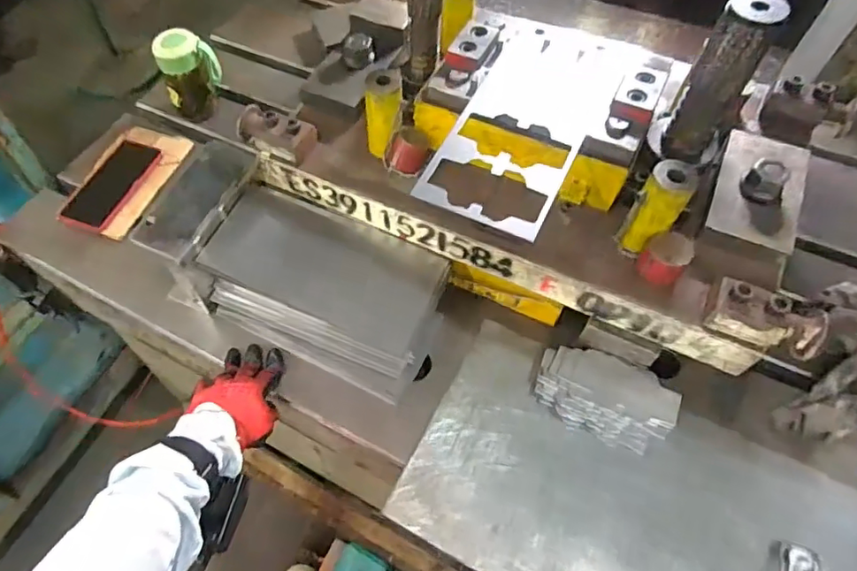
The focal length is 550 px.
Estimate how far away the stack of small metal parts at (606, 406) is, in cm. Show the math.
Endpoints: (537, 370), (675, 425)
Physical size ≈ 16.1 cm
Apparent size = sqrt((675 - 537)^2 + (425 - 370)^2) = 149 px
Depth = focal length * physical size / apparent size = 550 * 16.1 / 149 = 59.4 cm
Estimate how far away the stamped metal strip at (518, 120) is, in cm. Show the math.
Endpoints: (580, 33), (472, 221)
Physical size ≈ 22.1 cm
Apparent size = sqrt((580 - 472)^2 + (221 - 33)^2) = 217 px
Depth = focal length * physical size / apparent size = 550 * 22.1 / 217 = 56.0 cm
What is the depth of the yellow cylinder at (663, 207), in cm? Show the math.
Endpoints: (684, 162), (632, 256)
Physical size ≈ 10.4 cm
Apparent size = sqrt((684 - 632)^2 + (256 - 162)^2) = 107 px
Depth = focal length * physical size / apparent size = 550 * 10.4 / 107 = 53.5 cm
